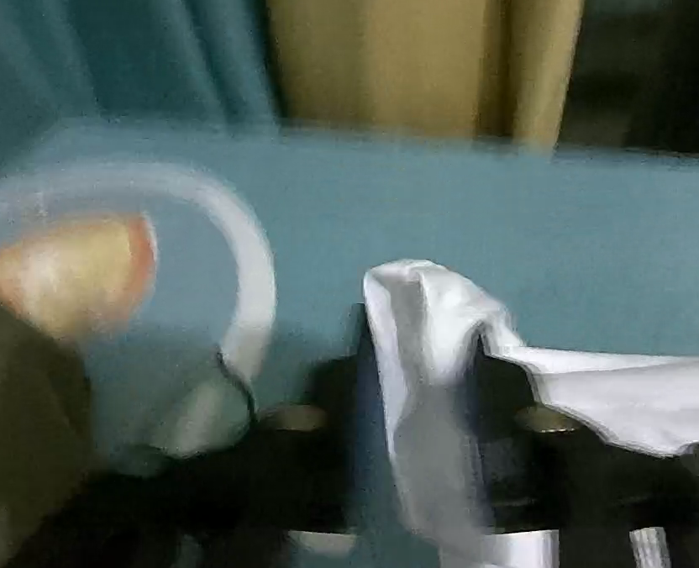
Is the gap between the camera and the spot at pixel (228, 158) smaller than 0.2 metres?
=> nope
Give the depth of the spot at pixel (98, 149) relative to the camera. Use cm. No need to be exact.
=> about 41 centimetres
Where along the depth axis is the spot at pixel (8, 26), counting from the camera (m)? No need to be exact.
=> about 0.35 metres
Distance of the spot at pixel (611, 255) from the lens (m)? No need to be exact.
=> about 0.29 metres
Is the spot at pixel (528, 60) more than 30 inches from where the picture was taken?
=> nope
